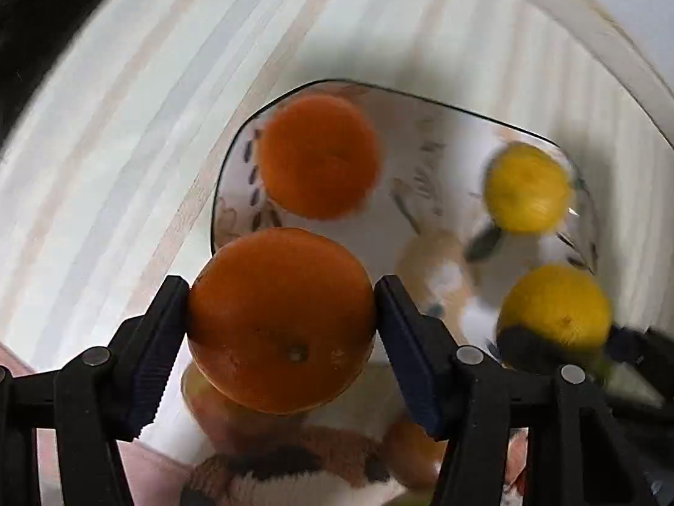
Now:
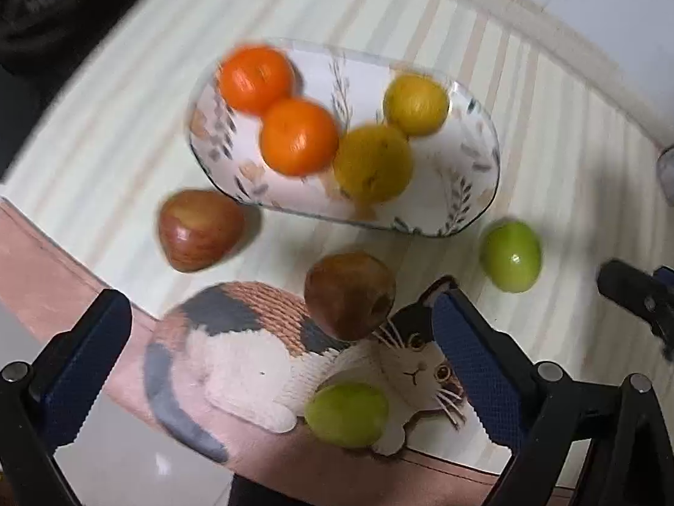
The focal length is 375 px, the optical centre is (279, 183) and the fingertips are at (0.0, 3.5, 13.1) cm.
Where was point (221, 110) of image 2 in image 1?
[261, 203]
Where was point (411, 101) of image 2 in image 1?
[535, 201]
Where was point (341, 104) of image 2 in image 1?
[429, 180]
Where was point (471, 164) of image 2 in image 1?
[566, 259]
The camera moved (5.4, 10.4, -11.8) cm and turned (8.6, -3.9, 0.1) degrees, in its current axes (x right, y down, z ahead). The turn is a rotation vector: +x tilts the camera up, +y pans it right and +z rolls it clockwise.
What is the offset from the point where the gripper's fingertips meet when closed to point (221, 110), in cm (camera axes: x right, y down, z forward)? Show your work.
Match in image 1: (261, 203)
Lens distortion: small
With the camera's turn undone = (261, 203) rotated by (-8.6, 3.9, -0.1) degrees = (287, 260)
Disparity in y = 260 − 110 = 150 px
Pixels from centre = 260 − 183 = 77 px
Depth = (focal length × move down − pixels from centre × move ahead) ÷ disparity = (375 × 10.4 − 77 × (-11.8)) ÷ 150 = (3900 − (-908.6)) ÷ 150 = 4808.6 ÷ 150 = 32.1 cm
Right of the camera ≈ -5.1 cm
Down from the camera ≈ -6.4 cm
Offset = (right, down, depth) − fingertips = (-5.1, -6.4, 32.1) − (0.0, 3.5, 13.1) = (-5.1, -9.9, 19.0) cm
Between the fingers? no
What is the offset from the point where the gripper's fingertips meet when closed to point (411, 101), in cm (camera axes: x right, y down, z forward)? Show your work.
Match in image 1: (535, 201)
Lens distortion: too large to triangulate
Depth by eye ≈ 28.3 cm
Right of the camera ≈ 10.5 cm
Down from the camera ≈ -6.6 cm
Offset = (right, down, depth) − fingertips = (10.5, -6.6, 28.3) − (0.0, 3.5, 13.1) = (10.5, -10.1, 15.2) cm
Between the fingers? no
